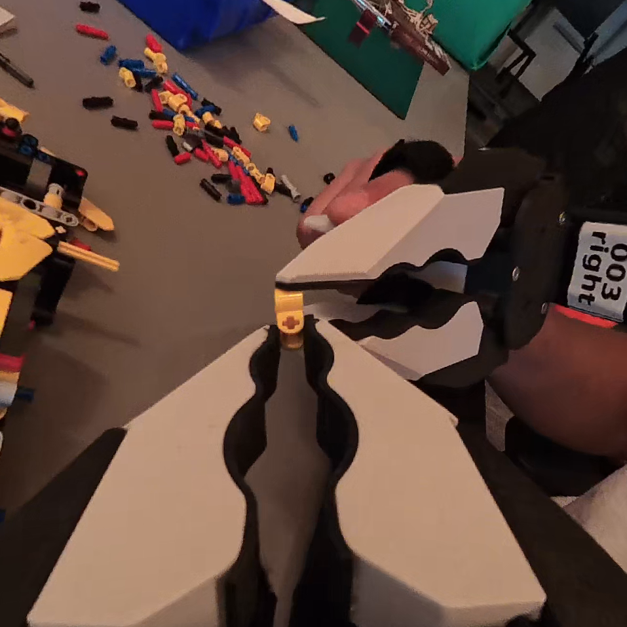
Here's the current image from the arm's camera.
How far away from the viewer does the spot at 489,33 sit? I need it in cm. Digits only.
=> 129.1
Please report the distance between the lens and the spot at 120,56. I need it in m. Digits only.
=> 0.409
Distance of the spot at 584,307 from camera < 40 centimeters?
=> yes
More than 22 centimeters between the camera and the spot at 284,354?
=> yes
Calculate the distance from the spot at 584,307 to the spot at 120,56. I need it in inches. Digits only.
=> 14.2
